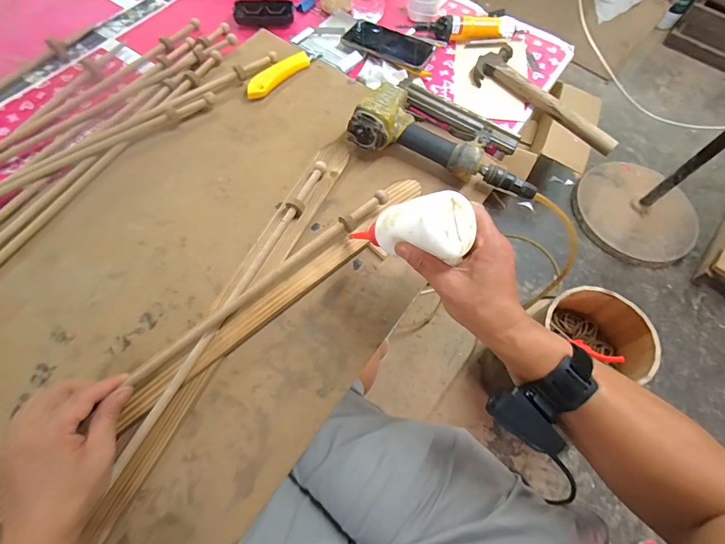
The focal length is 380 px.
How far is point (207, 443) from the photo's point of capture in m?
0.417

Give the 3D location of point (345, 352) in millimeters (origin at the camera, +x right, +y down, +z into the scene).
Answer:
(-21, 97, 463)

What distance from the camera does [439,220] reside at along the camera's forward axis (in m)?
0.336

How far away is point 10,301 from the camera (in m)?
0.462

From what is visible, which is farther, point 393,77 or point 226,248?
point 393,77

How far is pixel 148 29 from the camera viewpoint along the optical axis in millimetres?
688

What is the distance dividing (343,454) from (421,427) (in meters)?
0.103

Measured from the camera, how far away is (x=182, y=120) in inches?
22.57

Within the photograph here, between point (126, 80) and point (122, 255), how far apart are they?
0.324m

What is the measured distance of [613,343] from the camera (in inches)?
33.12

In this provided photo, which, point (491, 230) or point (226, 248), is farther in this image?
point (226, 248)

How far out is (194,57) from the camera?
2.053 ft

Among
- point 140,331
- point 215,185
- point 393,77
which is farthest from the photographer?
point 393,77

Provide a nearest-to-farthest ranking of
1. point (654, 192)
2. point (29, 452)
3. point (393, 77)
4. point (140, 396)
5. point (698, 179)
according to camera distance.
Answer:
point (29, 452) → point (140, 396) → point (393, 77) → point (654, 192) → point (698, 179)

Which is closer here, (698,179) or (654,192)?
(654,192)

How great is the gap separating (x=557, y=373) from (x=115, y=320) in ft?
1.606

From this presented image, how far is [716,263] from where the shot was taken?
1.113 m

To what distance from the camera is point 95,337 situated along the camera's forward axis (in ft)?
1.491

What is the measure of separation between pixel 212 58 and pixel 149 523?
2.122 ft

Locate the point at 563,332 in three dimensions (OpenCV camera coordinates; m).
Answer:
(0.443, 0.133, 0.852)

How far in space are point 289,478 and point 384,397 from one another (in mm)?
572

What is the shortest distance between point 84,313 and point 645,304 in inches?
53.44

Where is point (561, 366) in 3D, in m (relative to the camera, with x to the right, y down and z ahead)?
(0.178, 0.084, 0.345)
